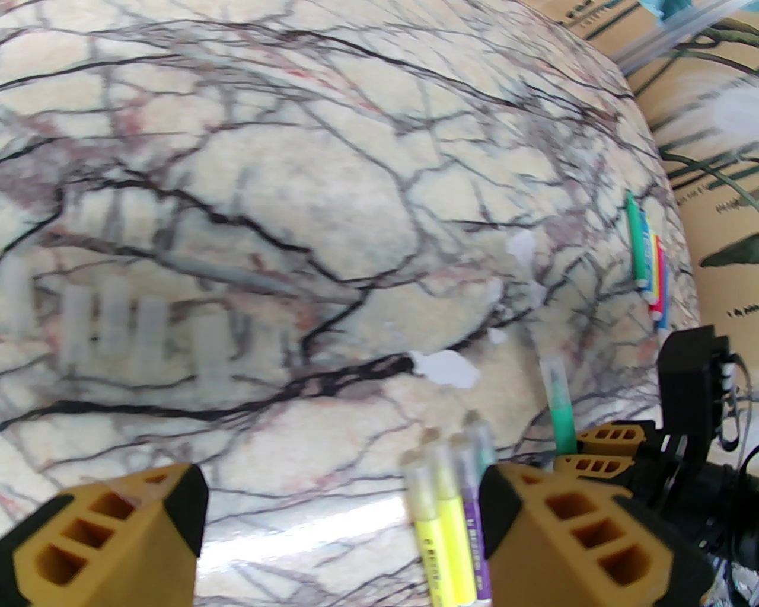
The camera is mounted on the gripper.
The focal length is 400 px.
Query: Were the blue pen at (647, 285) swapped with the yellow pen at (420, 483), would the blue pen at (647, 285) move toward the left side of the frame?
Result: yes
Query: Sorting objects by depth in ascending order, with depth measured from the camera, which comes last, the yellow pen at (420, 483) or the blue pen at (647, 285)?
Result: the blue pen
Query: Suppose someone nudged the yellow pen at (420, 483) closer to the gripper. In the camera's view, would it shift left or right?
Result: left
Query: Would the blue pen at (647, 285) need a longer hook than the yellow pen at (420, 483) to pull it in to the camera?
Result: yes
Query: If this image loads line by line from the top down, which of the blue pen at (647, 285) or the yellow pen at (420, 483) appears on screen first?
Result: the blue pen
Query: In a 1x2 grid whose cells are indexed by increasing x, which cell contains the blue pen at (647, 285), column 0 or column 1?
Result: column 1
